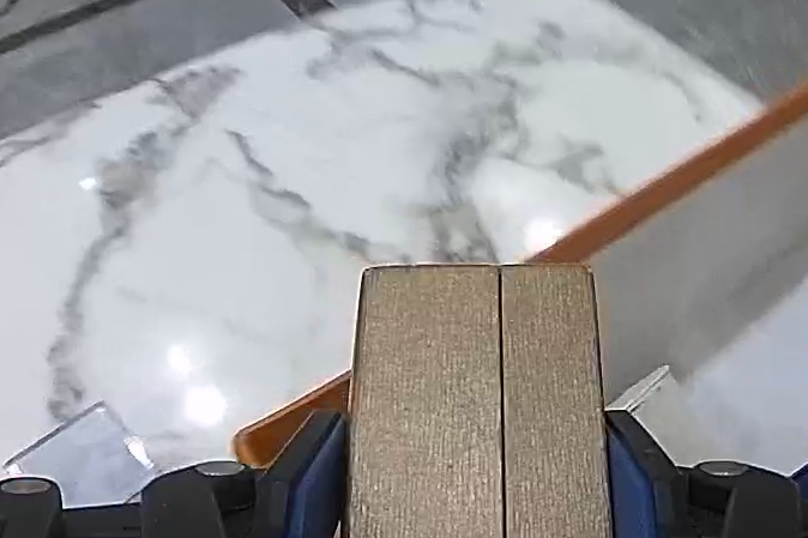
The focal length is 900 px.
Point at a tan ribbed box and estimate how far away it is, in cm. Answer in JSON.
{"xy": [478, 481], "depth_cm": 12.6}
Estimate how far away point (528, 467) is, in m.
0.13
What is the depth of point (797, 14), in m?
1.38
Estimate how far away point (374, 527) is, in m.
0.12
